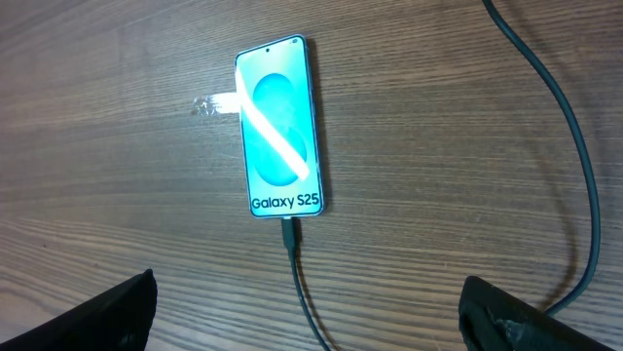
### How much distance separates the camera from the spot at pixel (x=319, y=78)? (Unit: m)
roughly 0.258m

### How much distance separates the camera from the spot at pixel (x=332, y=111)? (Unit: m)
roughly 0.255m

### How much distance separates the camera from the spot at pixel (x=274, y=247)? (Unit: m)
roughly 0.277m

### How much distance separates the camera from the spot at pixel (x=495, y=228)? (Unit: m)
roughly 0.212m

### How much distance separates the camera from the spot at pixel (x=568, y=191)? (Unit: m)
roughly 0.196m

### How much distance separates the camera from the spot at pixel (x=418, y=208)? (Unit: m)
roughly 0.231m

